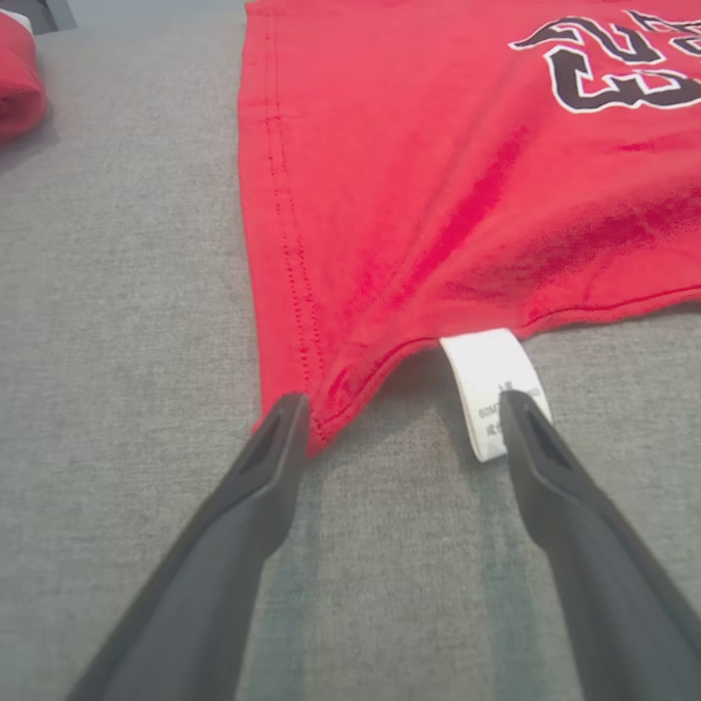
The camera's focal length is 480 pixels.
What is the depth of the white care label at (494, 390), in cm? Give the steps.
True span ≈ 2.1 cm
Edge pixels: (461, 401), (538, 378)
Span in pixels = √((538 - 461)² + (401 - 378)²) = 80 px
Distance from the camera = focal length · true span / span in pixels = 480 · 2.1 / 80 = 12.6 cm
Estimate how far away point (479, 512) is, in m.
0.122
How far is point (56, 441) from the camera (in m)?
0.130
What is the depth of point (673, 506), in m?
0.123
